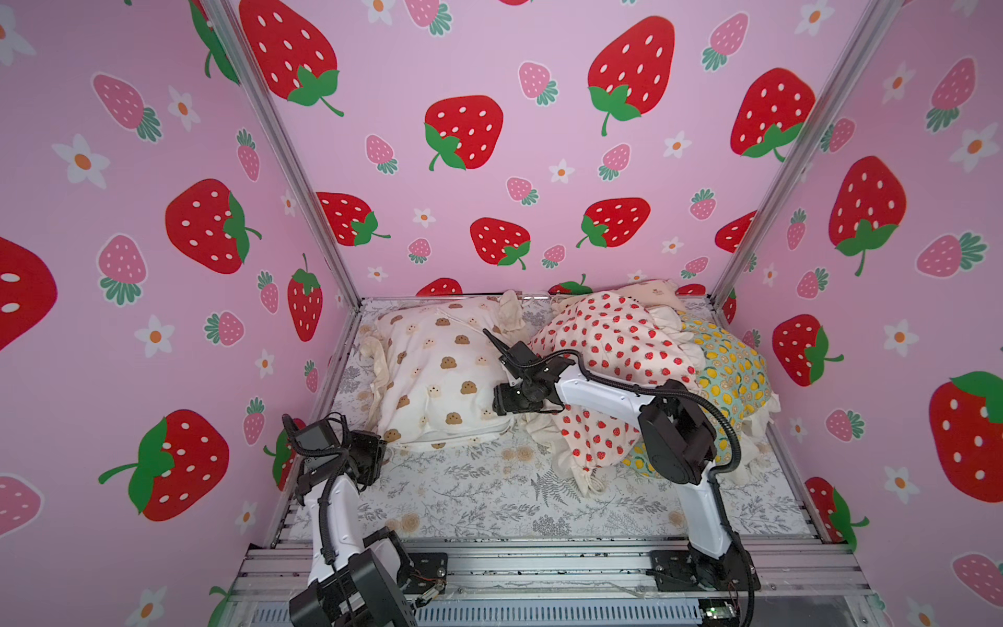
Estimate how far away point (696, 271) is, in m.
1.212
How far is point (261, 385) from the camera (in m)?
0.829
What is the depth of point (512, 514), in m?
0.831
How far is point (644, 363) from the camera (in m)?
0.784
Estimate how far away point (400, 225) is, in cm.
108.1
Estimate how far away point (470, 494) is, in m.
0.858
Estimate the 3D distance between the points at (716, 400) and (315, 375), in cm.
100.5
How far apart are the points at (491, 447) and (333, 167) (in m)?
0.790
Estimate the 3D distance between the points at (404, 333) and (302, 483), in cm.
49.9
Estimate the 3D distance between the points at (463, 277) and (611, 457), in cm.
72.8
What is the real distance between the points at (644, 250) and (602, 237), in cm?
14.2
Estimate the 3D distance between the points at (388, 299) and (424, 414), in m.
0.503
